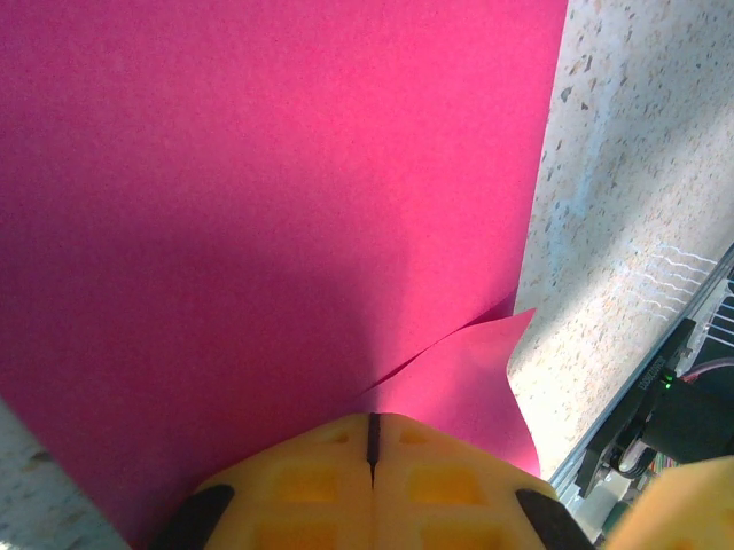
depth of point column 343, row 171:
6 cm
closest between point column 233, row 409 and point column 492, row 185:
point column 233, row 409
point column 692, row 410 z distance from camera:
34 cm
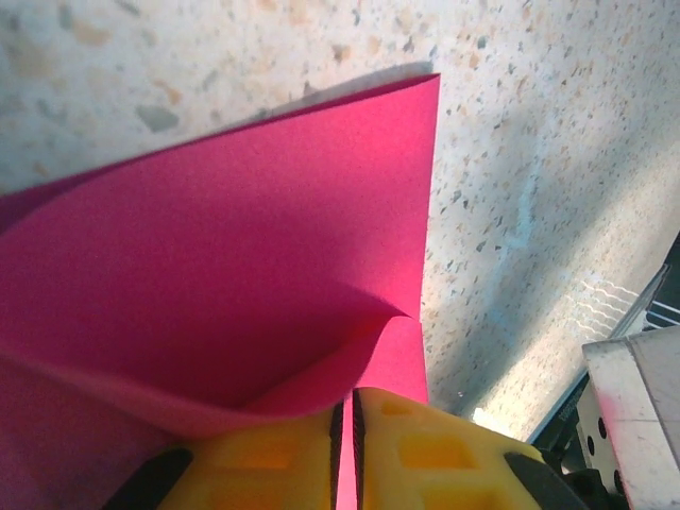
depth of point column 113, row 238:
5 cm
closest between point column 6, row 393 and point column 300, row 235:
point column 6, row 393
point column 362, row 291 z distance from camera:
8 cm
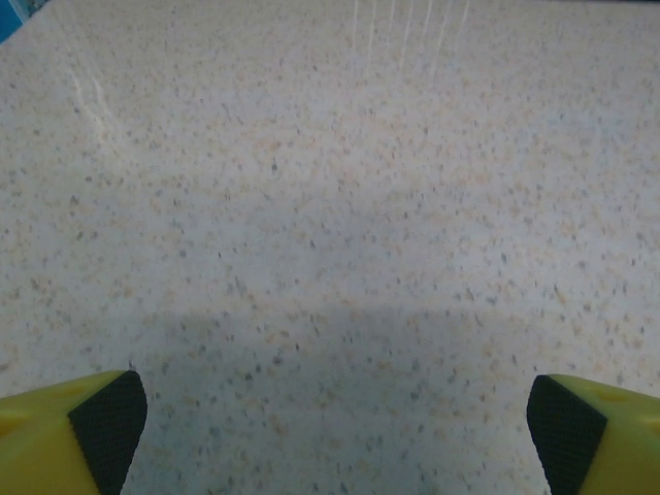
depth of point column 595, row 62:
30 cm
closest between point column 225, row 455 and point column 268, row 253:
point column 225, row 455
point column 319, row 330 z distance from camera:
17 cm
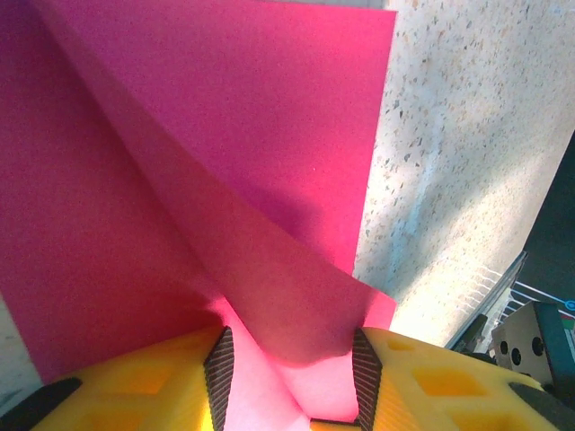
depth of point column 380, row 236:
14 cm
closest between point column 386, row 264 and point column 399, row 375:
point column 399, row 375
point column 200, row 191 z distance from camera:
7 cm
